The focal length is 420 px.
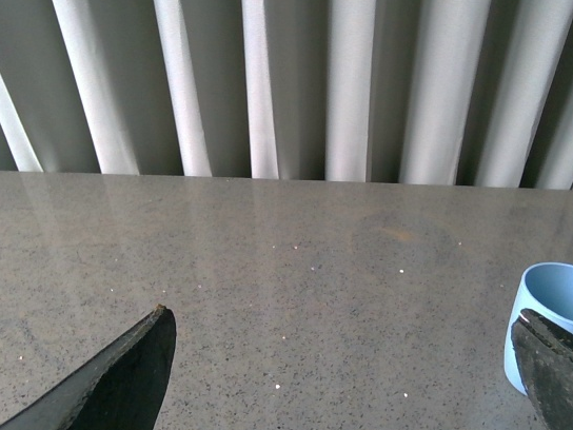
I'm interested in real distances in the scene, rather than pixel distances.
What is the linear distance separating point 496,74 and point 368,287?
41.1 cm

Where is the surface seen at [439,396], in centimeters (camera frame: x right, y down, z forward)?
(13.3, 15.8, 35.3)

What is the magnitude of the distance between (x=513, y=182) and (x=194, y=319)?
58.3cm

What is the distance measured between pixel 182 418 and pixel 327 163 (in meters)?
0.518

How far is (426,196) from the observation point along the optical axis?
69.4 cm

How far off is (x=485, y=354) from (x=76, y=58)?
2.216 ft

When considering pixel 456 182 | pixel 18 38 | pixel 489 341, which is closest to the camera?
pixel 489 341

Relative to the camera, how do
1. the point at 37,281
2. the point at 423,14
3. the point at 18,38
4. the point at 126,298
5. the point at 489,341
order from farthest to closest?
the point at 18,38 → the point at 423,14 → the point at 37,281 → the point at 126,298 → the point at 489,341

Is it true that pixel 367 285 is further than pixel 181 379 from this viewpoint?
Yes

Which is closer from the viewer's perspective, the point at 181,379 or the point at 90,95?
the point at 181,379

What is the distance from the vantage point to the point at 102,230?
0.609 metres

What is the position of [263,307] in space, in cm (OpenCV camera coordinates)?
(-2.4, 10.1, 45.7)

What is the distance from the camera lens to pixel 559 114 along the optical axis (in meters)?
0.666

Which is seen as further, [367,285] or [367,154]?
[367,154]

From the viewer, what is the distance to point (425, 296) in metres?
0.469

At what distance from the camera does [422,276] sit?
0.501 metres

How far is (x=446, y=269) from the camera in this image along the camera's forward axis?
20.20 inches

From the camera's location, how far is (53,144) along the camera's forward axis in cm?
75.7

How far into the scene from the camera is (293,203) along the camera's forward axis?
0.676 meters

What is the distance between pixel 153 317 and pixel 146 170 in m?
0.724

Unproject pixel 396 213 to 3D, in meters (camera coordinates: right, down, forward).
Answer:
(0.170, -0.002, 0.642)

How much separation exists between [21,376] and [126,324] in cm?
9.9

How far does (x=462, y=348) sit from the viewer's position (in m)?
0.401
